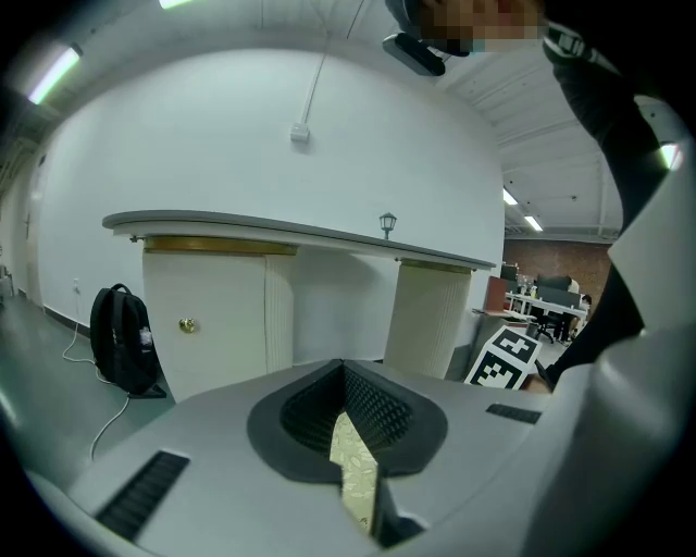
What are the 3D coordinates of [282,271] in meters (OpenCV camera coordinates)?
(-0.132, -0.013, 0.337)

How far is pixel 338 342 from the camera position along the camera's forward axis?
2.890ft

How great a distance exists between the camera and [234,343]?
254mm

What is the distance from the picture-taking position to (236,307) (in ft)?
0.826

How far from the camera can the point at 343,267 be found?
826mm

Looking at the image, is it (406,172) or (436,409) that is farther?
(406,172)

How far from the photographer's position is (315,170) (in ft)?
2.361

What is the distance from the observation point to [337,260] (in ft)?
2.671

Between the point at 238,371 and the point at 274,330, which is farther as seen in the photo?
the point at 274,330

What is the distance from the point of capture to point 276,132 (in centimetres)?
63.0

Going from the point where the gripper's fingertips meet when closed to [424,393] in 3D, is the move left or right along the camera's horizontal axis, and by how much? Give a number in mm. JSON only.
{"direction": "right", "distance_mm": 30}

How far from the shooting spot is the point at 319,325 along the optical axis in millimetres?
837

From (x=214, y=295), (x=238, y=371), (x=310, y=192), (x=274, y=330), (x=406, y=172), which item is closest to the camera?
(x=214, y=295)

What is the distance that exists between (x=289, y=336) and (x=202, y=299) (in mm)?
265

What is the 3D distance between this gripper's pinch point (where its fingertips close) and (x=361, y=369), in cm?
1.7

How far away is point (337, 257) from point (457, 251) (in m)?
0.883

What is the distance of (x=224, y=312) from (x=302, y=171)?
74.3cm

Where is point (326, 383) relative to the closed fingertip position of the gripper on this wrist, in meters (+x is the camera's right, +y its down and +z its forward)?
(-0.018, 0.010, -0.022)

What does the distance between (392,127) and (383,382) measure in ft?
4.045

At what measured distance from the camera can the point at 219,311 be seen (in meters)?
0.232

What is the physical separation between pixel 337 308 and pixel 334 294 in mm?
80

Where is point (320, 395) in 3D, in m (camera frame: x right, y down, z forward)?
(-0.013, 0.067, 0.080)

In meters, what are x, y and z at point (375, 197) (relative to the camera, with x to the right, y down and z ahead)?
(0.169, -0.432, 0.821)

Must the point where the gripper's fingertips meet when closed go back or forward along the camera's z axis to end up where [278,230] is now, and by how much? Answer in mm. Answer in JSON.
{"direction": "forward", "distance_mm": 105}

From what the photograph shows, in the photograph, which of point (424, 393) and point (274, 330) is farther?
point (274, 330)

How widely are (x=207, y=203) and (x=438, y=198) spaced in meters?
1.328

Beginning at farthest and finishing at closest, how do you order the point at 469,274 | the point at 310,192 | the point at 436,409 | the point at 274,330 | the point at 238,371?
the point at 310,192 > the point at 469,274 > the point at 274,330 > the point at 238,371 > the point at 436,409
